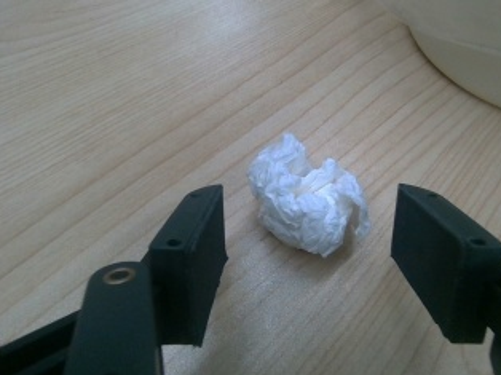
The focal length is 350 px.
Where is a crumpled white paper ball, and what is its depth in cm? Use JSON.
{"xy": [307, 198], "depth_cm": 8.9}
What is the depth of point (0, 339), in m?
0.108
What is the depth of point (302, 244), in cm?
9.3
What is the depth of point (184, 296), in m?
0.069
